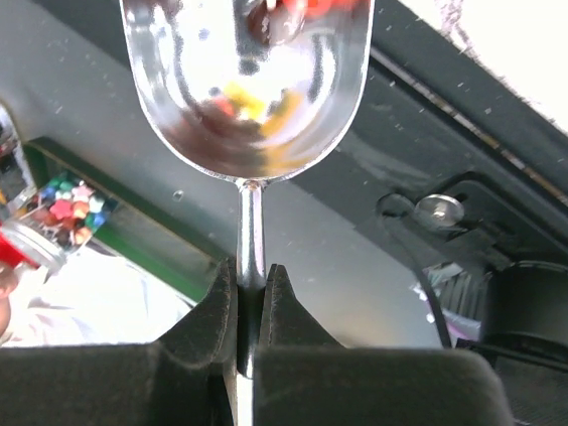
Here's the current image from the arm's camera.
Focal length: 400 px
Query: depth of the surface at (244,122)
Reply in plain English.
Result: Maybe 11.6 centimetres.
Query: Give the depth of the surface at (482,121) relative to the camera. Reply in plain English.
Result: I'd say 21.6 centimetres.
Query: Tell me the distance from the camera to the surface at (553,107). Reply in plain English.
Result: 19.3 centimetres.
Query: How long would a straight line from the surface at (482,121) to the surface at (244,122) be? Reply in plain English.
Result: Straight line: 15.7 centimetres.
